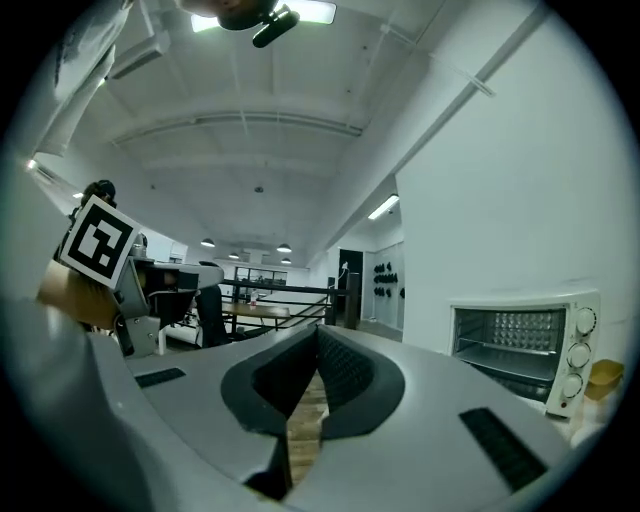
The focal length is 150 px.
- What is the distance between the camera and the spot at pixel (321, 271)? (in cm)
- 472.3 cm
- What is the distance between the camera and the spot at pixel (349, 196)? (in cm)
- 229.3 cm
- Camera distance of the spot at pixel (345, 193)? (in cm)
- 248.0 cm
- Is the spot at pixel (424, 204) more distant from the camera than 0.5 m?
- yes
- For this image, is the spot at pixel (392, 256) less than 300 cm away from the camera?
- no
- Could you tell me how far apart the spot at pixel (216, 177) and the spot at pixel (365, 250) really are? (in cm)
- 458.2 cm
